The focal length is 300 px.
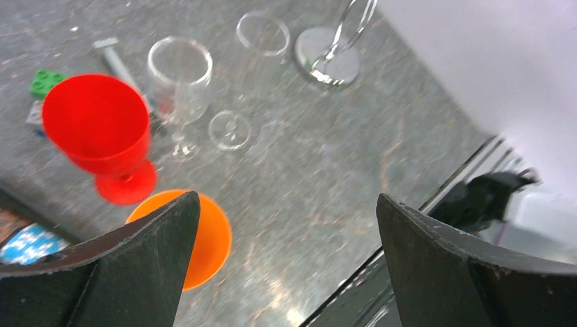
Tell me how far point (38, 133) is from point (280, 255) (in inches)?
14.00

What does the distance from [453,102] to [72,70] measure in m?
0.76

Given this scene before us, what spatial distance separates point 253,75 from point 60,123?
0.19 metres

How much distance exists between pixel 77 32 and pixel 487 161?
82.3cm

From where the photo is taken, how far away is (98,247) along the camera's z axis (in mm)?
85

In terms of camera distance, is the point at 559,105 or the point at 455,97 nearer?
the point at 559,105

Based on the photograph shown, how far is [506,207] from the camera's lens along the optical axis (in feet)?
1.41

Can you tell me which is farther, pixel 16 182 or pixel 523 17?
pixel 523 17

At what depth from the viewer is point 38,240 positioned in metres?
0.30

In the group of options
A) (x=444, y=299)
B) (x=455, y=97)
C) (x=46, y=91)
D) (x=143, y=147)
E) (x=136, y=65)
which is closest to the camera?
(x=444, y=299)

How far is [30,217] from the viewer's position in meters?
0.31

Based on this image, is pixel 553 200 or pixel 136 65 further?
pixel 136 65

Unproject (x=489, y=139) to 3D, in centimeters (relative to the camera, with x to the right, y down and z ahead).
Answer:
(47.8, -5.7, 70.5)

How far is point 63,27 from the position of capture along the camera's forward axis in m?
0.46

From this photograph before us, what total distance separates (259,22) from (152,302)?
29.0cm

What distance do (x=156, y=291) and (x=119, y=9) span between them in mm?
555

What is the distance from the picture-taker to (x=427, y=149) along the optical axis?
61.9cm

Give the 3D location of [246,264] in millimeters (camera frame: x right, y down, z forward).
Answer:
(-58, 139, 415)

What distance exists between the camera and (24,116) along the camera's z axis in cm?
39.5

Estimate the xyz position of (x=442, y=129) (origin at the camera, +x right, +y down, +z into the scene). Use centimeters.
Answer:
(34.0, -7.5, 65.8)

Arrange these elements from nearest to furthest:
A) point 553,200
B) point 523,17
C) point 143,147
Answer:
1. point 143,147
2. point 553,200
3. point 523,17

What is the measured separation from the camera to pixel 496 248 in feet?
0.27

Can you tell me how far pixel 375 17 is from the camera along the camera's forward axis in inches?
28.97
